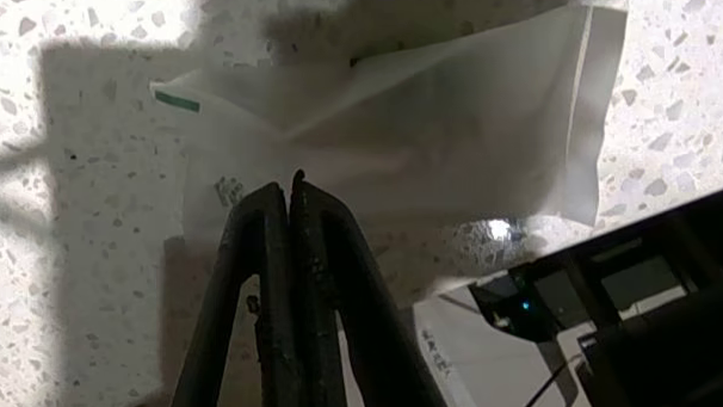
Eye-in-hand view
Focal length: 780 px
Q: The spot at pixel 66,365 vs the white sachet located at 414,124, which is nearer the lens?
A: the white sachet located at 414,124
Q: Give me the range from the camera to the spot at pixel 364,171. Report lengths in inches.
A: 6.7 in
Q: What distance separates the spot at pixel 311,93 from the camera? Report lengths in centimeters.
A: 17.0 cm
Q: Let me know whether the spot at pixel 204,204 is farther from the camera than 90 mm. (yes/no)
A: yes
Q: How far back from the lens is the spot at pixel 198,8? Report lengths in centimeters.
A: 16.9 cm
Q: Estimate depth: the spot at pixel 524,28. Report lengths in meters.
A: 0.171 m
